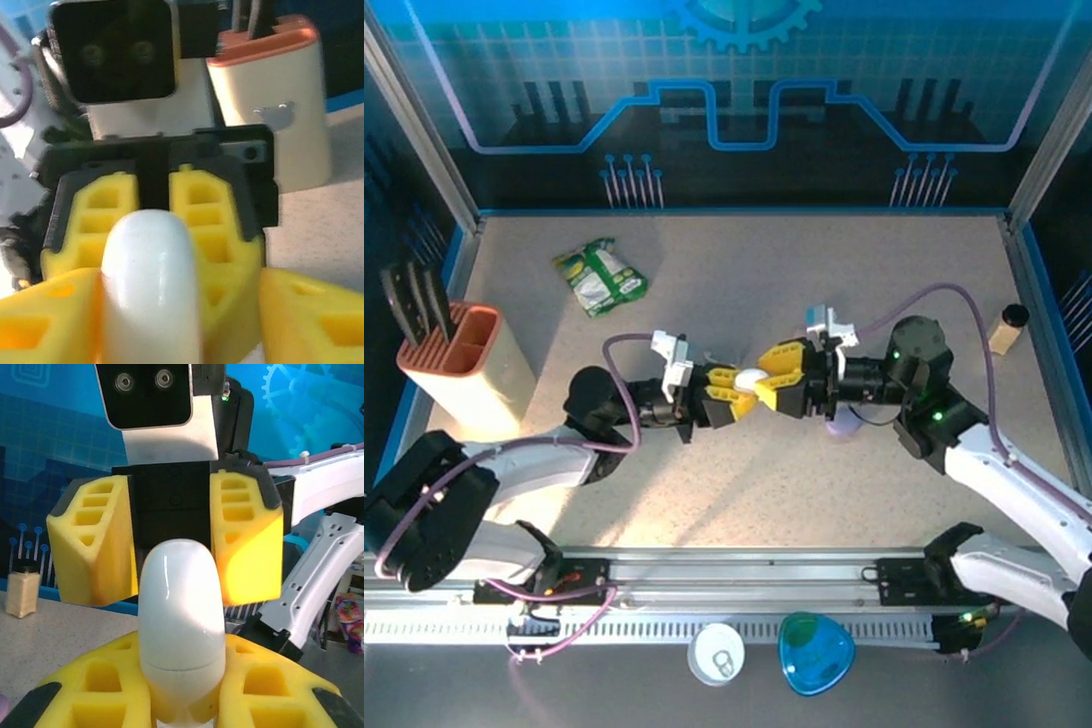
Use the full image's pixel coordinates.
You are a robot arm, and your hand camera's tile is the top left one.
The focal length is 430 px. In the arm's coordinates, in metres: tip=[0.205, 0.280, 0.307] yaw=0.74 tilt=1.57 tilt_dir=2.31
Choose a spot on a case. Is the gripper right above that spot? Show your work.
Case: pixel (148, 291)
Where the gripper would land: (182, 290)
Offset right in the image ≈ -0.004 m
Offset up in the image ≈ -0.010 m
Image right, in the arm's axes = (cos(yaw), sin(yaw)) = (cos(0.74), sin(0.74)) = (0.738, 0.674)
Image up, in the arm's axes = (-sin(yaw), cos(yaw)) = (-0.674, 0.738)
Move = offset right * image right + offset up * image up = -0.004 * (0.738, 0.674) + (-0.010) * (-0.674, 0.738) = (0.004, -0.010) m
New position = tip + move = (0.205, 0.280) + (0.004, -0.010) = (0.209, 0.270) m
Length of the move = sqrt(0.004^2 + (-0.010)^2) = 0.011 m
Lined up (within 0.02 m)? 0.011 < 0.02, so yes
